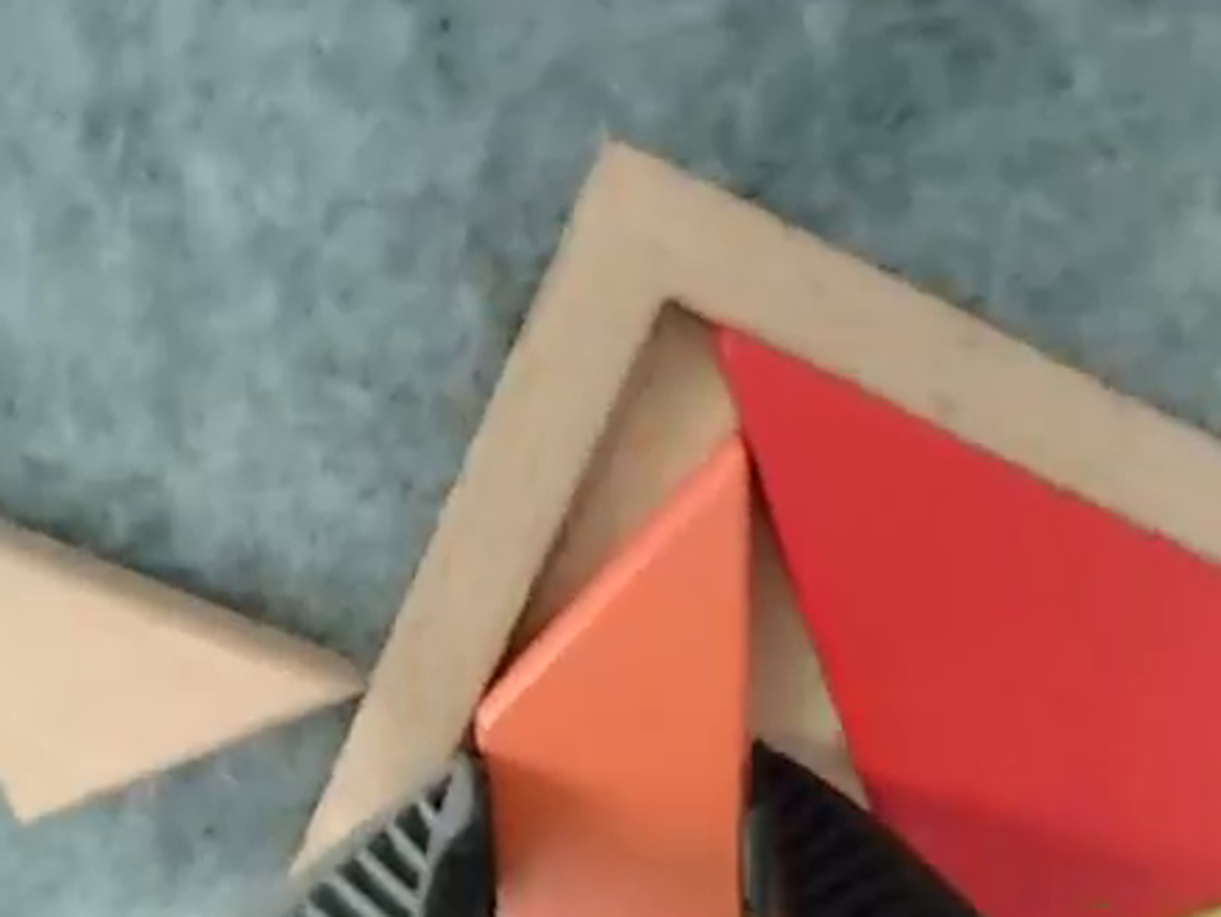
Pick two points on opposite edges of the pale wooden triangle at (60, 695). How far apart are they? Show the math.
Actual size ≈ 2.6 cm
Edge pixels: (14, 813), (112, 564)
Size in the image = √((112 - 14)² + (813 - 564)²) = 268 px
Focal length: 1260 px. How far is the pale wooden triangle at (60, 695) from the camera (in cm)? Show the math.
Distance = focal length · actual size / size in the image = 1260 · 2.6 / 268 = 12.2 cm
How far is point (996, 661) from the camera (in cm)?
12.5
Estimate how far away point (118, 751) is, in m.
0.121
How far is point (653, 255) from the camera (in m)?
0.111
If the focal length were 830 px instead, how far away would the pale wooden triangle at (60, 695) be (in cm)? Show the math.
Distance = focal length · actual size / size in the image = 830 · 2.6 / 268 = 8.1 cm
